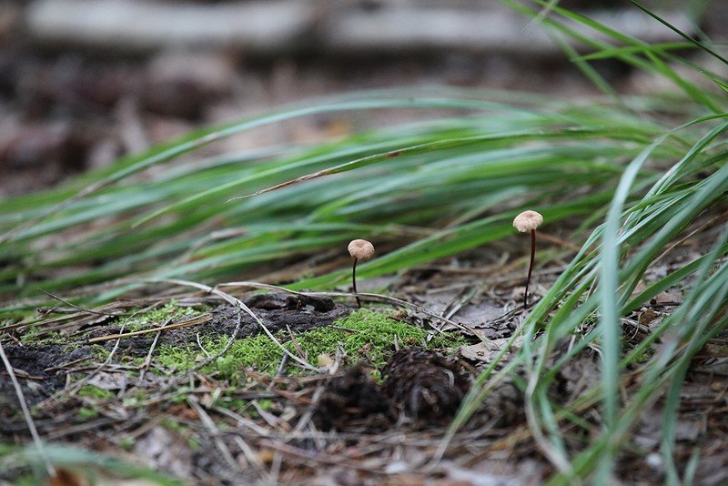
3 cm wide hole, the mushroom at column 523, row 227 pass or not
(A) Yes
(B) No
=> A
Measure the mushroom at column 523, row 227 for me, longest side. In cm, please. Roughly is fine.
=> 5 cm
Need depth of the mushroom at column 523, row 227 from the camera.
(A) 120 cm
(B) 73 cm
(C) 45 cm
=> C
Give the true size of the fallen stick at column 155, row 329 along its longest axis.
(A) 7 cm
(B) 4 cm
=> A
Give the true size of the dark brown stem at column 530, row 266 along its longest axis.
(A) 4 cm
(B) 8 cm
=> A
